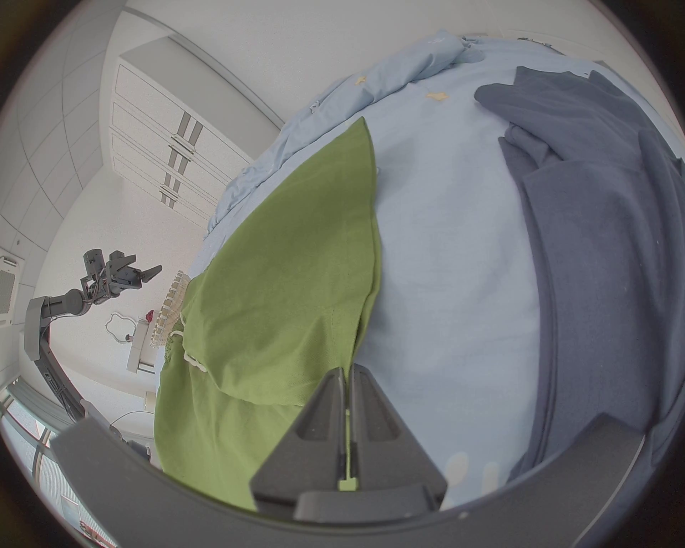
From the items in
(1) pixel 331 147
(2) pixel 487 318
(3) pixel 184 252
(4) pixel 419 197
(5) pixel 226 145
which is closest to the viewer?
(2) pixel 487 318

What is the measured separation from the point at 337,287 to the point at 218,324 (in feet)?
0.356

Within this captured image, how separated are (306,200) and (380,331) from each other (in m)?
0.114

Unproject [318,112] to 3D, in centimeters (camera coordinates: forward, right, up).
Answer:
(40.9, -6.5, 44.7)

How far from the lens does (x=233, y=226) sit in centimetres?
52.3

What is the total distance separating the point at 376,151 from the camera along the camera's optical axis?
7.95 inches

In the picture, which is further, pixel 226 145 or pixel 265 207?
pixel 226 145

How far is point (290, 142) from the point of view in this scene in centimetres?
46.9

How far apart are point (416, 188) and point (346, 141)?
79mm

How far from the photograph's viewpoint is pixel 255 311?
14.2 cm

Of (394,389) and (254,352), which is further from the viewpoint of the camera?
(254,352)

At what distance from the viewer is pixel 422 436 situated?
63 mm

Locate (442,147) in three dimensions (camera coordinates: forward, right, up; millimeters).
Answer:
(136, 92, 116)

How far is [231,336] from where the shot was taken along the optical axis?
0.137 meters

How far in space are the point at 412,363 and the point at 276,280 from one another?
115 millimetres

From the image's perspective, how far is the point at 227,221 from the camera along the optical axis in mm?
684

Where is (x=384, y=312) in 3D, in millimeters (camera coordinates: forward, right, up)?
(106, 25, -23)

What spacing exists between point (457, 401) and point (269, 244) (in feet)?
0.522

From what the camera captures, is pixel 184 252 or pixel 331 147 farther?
pixel 184 252

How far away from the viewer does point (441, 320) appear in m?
0.085

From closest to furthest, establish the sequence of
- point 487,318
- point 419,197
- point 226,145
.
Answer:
point 487,318 < point 419,197 < point 226,145

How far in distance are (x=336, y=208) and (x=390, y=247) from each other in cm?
5.4

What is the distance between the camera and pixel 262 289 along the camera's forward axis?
0.473 ft
